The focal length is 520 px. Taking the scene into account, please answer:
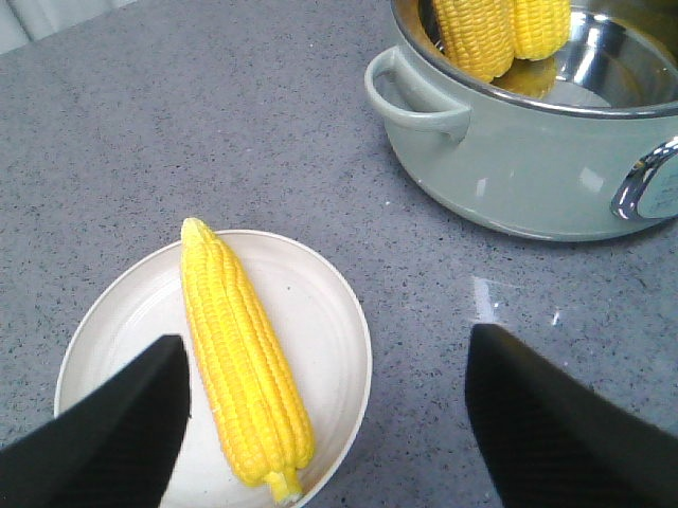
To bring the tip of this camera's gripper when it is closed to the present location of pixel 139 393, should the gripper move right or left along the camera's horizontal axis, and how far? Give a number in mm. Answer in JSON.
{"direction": "left", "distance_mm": 34}

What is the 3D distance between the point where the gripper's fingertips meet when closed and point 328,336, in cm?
23.1

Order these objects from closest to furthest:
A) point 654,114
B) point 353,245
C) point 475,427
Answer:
point 475,427 → point 654,114 → point 353,245

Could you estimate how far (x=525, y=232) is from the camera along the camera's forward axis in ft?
1.143

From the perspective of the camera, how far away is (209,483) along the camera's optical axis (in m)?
0.309

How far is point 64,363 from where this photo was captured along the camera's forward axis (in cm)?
33.4

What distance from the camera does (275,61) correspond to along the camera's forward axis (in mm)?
531

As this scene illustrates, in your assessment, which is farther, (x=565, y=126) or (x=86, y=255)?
(x=86, y=255)

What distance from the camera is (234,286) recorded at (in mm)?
330

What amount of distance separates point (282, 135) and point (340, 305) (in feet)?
0.615

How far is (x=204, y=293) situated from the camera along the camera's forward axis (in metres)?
0.325

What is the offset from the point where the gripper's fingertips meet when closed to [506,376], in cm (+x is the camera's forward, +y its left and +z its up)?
(-2.4, -3.2, 0.3)

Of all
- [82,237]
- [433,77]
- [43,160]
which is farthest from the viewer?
[43,160]

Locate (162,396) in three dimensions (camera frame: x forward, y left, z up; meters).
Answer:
(0.102, 0.033, -0.032)

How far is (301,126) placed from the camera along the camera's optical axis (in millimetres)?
475

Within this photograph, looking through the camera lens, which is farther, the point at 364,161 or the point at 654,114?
the point at 364,161

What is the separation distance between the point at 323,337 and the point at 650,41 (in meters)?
0.338

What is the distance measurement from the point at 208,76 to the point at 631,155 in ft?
1.286

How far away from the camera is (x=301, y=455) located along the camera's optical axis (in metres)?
0.285

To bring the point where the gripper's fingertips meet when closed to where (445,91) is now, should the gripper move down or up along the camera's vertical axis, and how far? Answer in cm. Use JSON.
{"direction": "up", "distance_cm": 11.0}

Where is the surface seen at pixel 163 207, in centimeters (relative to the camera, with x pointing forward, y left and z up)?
(43.6, 13.8, 1.8)

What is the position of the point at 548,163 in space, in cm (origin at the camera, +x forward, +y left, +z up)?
(29.8, -12.3, 3.8)

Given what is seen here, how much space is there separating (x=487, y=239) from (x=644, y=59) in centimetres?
18.8

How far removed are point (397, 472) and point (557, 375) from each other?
0.243m

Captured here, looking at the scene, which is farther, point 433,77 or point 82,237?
point 82,237

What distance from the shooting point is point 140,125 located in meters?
0.495

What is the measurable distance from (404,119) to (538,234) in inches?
4.96
